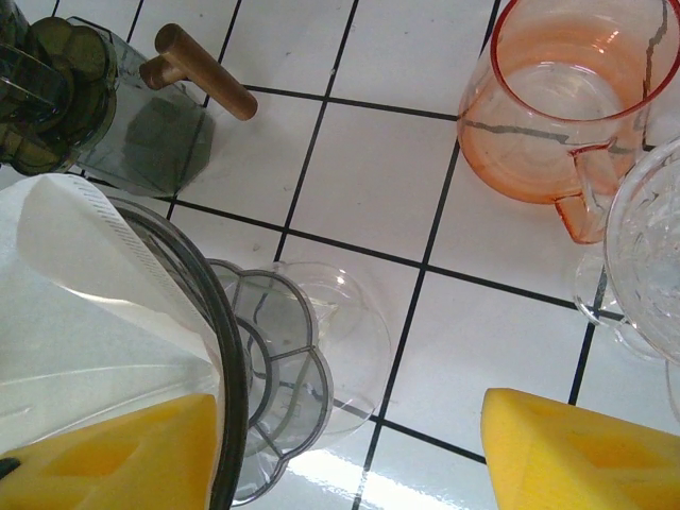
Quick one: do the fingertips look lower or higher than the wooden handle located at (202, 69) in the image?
lower

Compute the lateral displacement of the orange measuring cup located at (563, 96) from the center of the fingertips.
13.6 centimeters right

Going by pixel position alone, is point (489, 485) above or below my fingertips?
below

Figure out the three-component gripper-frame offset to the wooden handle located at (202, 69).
8.5 centimeters left, 6.3 centimeters up, 20.6 centimeters forward

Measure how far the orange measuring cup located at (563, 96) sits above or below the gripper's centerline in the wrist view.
4.8 centimeters up

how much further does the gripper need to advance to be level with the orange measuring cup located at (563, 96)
20.8 centimeters

